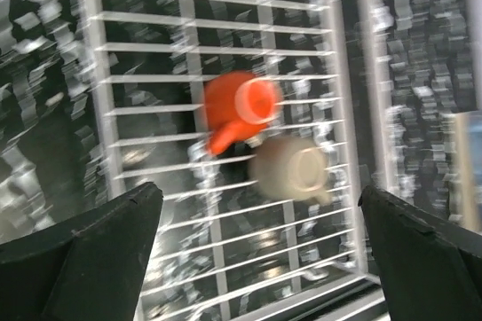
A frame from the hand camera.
Approach-axis distance from fingertips to the orange mug at (241,100), please. Tell me briefly.
Answer: About 12.9 cm, forward only.
what's the side-to-side gap from the fingers to the orange mug at (241,100)
Tell me briefly.
Answer: About 2.0 cm left, I think.
